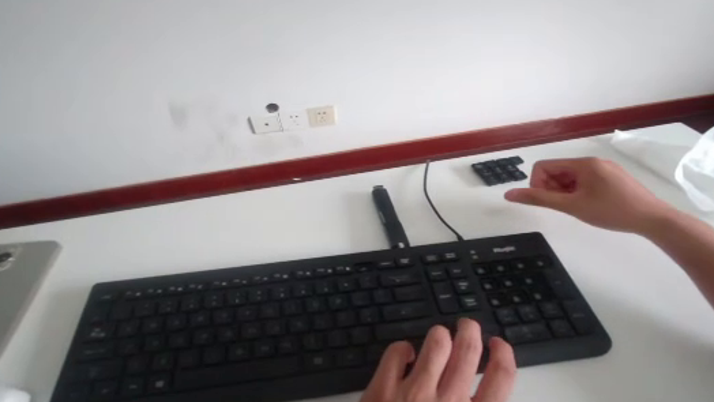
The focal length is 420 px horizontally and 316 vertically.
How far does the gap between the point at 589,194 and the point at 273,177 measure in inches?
44.53

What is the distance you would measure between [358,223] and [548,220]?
0.666ft

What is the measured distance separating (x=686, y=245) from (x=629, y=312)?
0.296ft

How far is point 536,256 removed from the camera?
39.5 cm

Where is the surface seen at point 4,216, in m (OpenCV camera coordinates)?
(-1.114, 0.060, 1.376)

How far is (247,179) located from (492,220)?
107.5 cm

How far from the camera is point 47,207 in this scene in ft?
4.410

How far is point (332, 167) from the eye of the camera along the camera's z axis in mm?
1452

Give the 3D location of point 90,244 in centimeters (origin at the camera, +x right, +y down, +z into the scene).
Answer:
(-28.1, 5.9, 45.9)

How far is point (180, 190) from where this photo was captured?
1.316m

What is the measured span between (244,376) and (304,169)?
1.180 meters

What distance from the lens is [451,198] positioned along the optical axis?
0.472 m

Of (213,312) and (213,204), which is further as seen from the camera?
(213,204)

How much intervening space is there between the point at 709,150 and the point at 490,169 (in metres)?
0.258

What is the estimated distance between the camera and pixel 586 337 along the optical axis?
1.103 ft

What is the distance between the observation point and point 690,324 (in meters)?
0.347

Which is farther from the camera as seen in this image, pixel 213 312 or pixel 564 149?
pixel 564 149

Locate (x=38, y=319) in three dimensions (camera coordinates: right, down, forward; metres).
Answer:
(-0.290, 0.141, 0.401)

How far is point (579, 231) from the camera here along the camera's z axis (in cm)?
42.8

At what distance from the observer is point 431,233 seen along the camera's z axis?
430mm
